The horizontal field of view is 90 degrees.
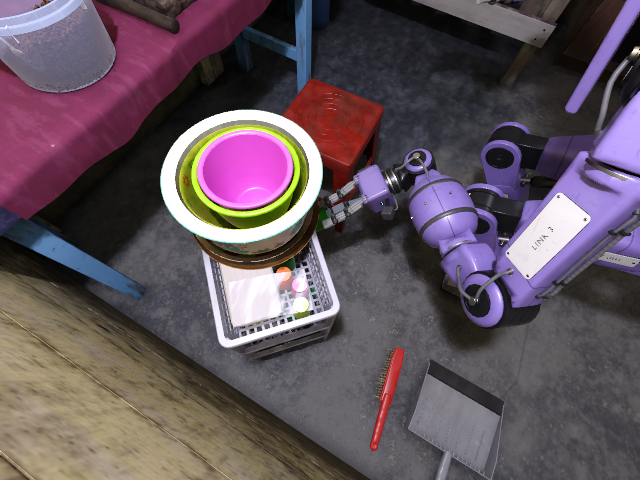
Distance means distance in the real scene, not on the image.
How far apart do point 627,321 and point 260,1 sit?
4.991ft

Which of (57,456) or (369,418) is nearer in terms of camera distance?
(57,456)

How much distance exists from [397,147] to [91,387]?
128.7cm

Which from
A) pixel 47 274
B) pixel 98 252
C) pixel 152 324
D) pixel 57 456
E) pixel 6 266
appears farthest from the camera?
pixel 98 252

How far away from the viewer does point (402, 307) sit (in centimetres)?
108.5

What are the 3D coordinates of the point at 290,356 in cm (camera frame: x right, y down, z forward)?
(-9.3, 36.7, 101.0)

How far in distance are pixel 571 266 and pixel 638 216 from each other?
94 mm

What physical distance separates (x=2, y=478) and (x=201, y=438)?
267 mm

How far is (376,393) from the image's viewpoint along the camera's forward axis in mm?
976

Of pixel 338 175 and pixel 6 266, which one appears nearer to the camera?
pixel 6 266

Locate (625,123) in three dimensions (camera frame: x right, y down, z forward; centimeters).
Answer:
(30.9, -11.8, 32.5)

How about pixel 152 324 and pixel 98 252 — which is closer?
pixel 152 324

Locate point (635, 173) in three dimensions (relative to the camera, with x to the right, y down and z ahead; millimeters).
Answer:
(330, -70, 335)

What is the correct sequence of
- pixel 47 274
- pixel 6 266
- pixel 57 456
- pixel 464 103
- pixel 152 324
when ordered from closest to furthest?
pixel 57 456 < pixel 6 266 < pixel 47 274 < pixel 152 324 < pixel 464 103

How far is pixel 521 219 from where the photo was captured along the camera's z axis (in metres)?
0.685

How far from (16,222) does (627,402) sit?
5.427ft

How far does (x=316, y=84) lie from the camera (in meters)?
0.993

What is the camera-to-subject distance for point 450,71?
156.1 cm

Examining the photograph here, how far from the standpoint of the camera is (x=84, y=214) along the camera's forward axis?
1.182 m

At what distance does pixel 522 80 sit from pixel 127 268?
1915 mm

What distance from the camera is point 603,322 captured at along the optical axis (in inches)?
42.88

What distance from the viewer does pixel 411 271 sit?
3.735 ft

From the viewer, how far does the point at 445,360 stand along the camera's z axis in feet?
3.351
